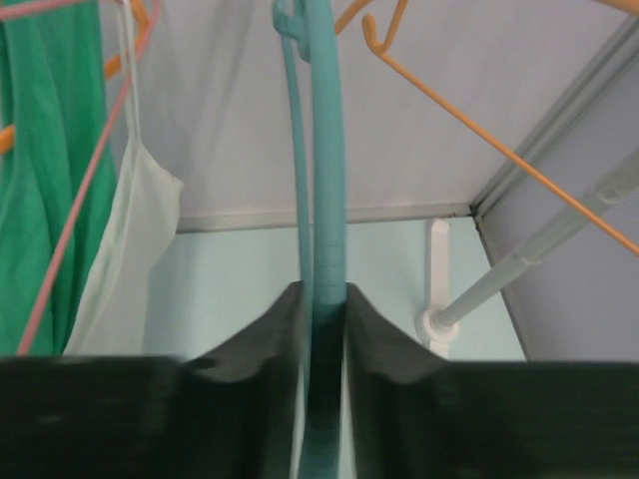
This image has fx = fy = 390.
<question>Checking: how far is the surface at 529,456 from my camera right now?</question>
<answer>Its depth is about 3.0 centimeters.</answer>
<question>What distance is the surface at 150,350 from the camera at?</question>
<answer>I'd say 52.4 centimeters.</answer>
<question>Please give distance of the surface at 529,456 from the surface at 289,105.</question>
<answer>Looks like 47.5 centimeters.</answer>
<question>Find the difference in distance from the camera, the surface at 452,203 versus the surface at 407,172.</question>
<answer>10.7 centimeters behind.</answer>
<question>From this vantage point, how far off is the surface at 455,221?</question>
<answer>I'd estimate 70.8 centimeters.</answer>
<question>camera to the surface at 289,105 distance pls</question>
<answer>About 46.5 centimeters.</answer>
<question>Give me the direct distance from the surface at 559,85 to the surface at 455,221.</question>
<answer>Somewhere around 27.0 centimeters.</answer>
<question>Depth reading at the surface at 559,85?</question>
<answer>It's roughly 50.8 centimeters from the lens.</answer>
